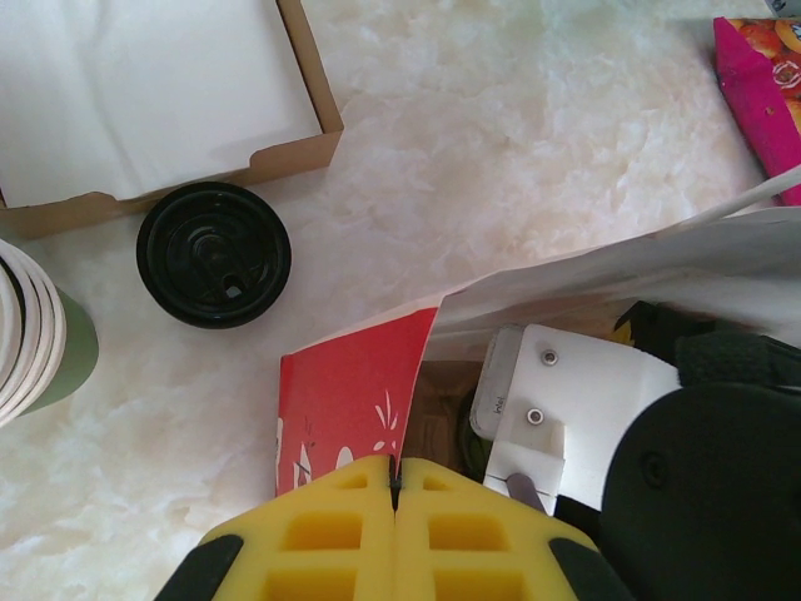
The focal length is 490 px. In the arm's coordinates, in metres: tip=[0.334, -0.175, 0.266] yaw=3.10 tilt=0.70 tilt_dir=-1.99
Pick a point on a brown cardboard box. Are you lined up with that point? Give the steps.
Brown cardboard box: at (313, 153)
Where the gripper would land if it went straight down: (283, 422)
Offset right in the image ≈ 0.008 m
Offset up in the image ≈ 0.176 m
Image right, in the arm's axes = (cos(yaw), sin(yaw)) = (cos(3.10), sin(3.10)) = (-0.999, 0.042)
Image up, in the arm's axes = (-sin(yaw), cos(yaw)) = (-0.042, -0.999)
Move = offset right * image right + offset up * image up = 0.008 * (-0.999, 0.042) + 0.176 * (-0.042, -0.999) = (-0.015, -0.175) m
Target = tip + move = (0.334, -0.175) + (-0.015, -0.175) = (0.319, -0.350) m
Length of the move = sqrt((-0.015)^2 + (-0.175)^2) = 0.176 m
Lined up (within 0.02 m)? 0.176 >= 0.02, so no
